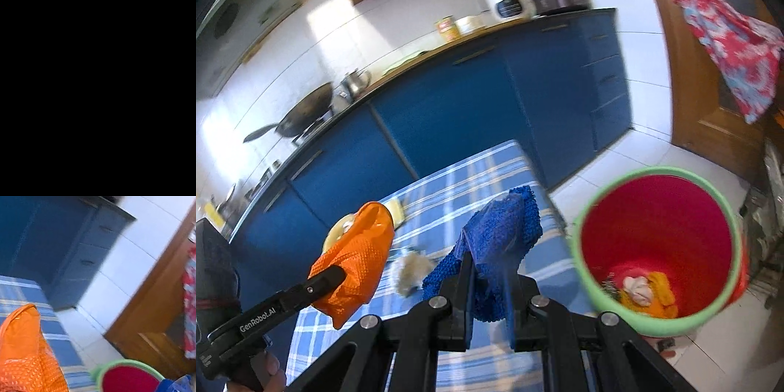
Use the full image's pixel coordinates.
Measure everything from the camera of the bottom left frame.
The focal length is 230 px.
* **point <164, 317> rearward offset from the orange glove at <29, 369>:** 1.26 m
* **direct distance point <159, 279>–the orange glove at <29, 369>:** 1.31 m
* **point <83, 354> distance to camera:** 1.31 m
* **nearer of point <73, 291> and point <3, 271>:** point <3, 271>
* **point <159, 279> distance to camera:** 1.35 m
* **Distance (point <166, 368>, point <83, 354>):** 0.55 m
